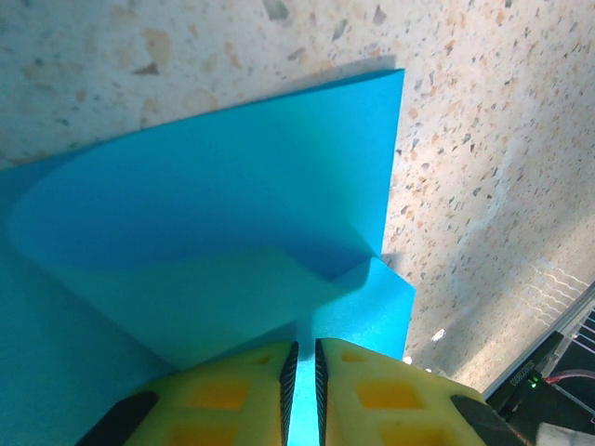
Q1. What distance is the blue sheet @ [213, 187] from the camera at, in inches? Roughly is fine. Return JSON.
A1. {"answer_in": 2}

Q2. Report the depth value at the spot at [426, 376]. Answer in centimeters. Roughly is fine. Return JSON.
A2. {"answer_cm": 7}

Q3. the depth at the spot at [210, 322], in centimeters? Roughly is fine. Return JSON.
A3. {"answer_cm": 7}

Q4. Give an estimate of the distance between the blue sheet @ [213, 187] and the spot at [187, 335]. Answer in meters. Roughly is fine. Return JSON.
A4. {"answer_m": 0.03}

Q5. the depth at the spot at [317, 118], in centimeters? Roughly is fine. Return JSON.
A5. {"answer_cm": 6}

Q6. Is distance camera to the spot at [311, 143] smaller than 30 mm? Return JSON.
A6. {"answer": false}

